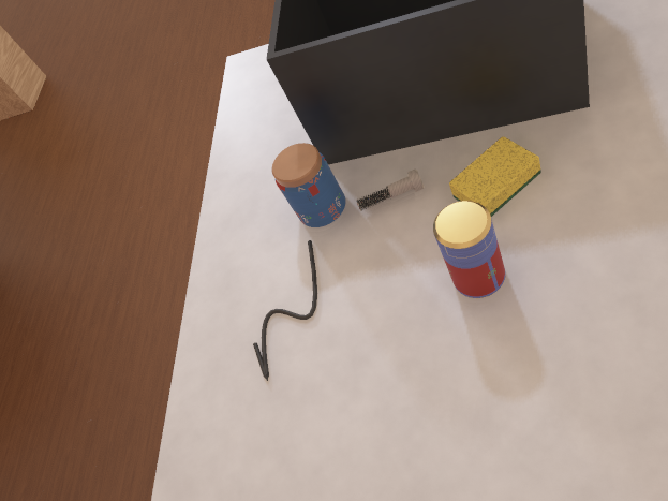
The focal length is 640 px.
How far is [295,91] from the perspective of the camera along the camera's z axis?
35.64 inches

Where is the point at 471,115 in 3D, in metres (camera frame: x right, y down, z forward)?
(0.198, -0.195, 0.930)

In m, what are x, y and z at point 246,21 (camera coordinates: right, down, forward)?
(-0.359, -0.933, 2.628)

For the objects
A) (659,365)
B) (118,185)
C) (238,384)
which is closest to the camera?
(659,365)

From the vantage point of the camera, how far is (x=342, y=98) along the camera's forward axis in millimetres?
912

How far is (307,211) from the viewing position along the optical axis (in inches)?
36.38

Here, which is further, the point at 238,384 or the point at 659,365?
the point at 238,384

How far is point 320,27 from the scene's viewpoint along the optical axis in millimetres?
1103

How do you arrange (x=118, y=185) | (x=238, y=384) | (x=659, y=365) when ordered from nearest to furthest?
(x=659, y=365)
(x=238, y=384)
(x=118, y=185)

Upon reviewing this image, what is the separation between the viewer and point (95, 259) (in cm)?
213.9

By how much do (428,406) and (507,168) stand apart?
1.089 feet

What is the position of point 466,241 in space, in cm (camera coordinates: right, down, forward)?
(14.6, -0.9, 70.9)

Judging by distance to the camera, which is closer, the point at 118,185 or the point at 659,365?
the point at 659,365

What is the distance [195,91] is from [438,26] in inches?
71.87

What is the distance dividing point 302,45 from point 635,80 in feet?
1.538

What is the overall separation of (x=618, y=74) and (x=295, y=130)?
0.508 meters

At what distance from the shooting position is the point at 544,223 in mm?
830

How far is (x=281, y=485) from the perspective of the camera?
75.8cm

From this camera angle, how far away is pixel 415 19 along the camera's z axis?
0.803 m

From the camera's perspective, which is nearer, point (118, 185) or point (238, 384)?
point (238, 384)

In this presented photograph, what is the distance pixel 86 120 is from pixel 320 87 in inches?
79.89

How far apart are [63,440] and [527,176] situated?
148.6 centimetres

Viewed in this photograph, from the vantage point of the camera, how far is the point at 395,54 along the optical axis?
846 millimetres
